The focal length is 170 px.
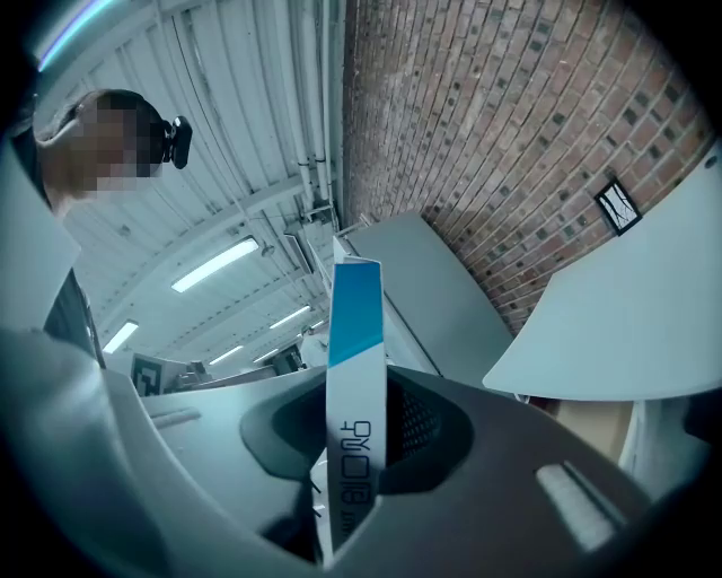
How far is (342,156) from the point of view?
150.3cm

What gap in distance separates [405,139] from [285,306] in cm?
420.3

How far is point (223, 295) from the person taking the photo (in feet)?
8.758

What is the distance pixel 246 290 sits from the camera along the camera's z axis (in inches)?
117.75

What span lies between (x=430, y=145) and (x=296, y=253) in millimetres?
2321

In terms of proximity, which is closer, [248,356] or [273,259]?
[273,259]

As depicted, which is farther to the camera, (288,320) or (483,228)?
(288,320)

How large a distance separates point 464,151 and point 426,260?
57.0 centimetres

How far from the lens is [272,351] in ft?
14.088

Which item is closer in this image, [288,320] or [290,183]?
[290,183]

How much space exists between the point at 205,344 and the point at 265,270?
278.1 cm

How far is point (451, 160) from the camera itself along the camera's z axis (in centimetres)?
67.5

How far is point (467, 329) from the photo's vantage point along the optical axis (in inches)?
29.55

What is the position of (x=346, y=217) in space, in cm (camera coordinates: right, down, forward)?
(-17.3, -90.3, 224.9)

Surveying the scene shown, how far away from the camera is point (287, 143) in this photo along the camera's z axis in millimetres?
1388

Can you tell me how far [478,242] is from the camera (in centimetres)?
79.1

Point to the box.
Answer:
[355,373]

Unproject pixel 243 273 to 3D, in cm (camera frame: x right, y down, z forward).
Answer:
(-200.6, -15.4, 259.4)
